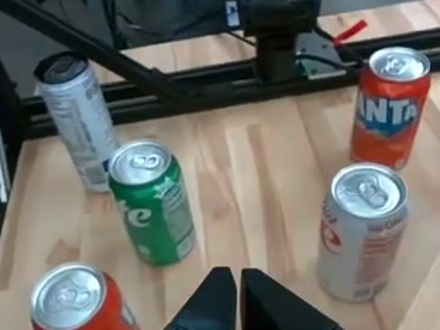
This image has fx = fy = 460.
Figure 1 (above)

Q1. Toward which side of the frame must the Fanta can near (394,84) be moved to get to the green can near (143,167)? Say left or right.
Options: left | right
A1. left

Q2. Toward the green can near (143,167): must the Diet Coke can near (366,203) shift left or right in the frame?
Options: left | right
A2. left

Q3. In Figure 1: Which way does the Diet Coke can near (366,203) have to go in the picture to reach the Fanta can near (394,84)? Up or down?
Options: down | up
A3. up

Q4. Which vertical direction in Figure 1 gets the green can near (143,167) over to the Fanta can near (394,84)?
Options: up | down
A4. up

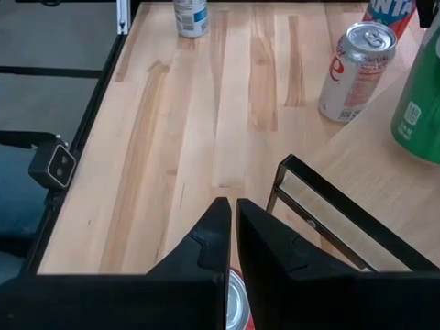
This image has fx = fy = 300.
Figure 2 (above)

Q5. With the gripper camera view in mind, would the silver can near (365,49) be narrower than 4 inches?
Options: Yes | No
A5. Yes

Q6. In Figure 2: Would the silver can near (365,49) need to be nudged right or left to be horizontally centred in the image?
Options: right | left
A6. left

